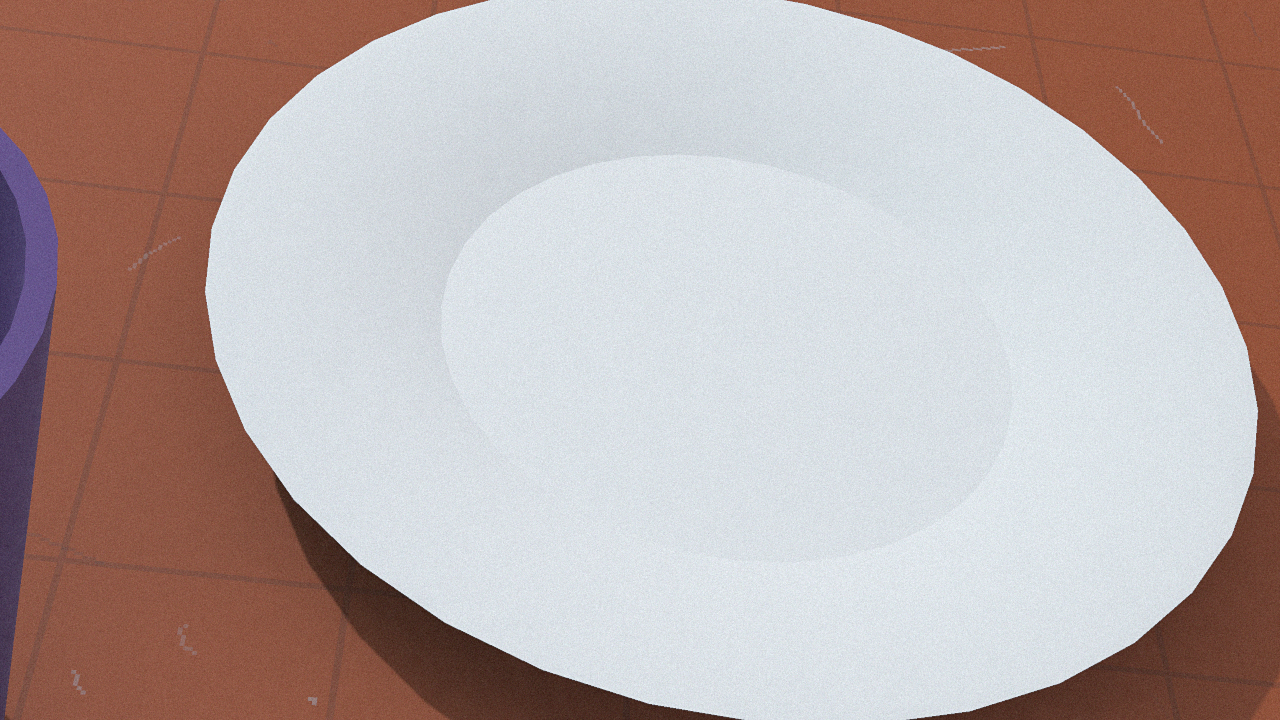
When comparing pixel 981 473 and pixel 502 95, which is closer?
pixel 981 473

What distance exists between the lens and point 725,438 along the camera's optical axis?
1.015 ft

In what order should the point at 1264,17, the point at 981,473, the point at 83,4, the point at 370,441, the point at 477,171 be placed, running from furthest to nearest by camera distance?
1. the point at 1264,17
2. the point at 83,4
3. the point at 477,171
4. the point at 981,473
5. the point at 370,441

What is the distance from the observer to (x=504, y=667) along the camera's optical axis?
0.278 meters

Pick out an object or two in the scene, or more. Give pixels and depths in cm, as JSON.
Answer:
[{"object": "plate", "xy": [732, 356], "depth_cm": 32.2}]

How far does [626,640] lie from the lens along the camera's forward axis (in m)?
0.268

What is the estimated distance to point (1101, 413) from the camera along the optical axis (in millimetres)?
317

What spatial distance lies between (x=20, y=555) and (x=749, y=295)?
146 mm

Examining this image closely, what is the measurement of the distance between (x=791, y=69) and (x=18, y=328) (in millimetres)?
201

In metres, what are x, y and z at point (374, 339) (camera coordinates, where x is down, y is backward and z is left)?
(-0.003, -0.305, 0.040)

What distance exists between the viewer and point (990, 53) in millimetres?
400

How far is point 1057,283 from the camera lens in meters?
0.338

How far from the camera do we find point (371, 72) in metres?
0.344

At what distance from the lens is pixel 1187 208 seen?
374mm

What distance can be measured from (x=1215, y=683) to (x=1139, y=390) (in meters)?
0.049

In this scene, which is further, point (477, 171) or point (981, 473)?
point (477, 171)

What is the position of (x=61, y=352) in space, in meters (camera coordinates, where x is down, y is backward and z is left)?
(-0.001, -0.307, 0.087)

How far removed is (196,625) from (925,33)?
0.198m
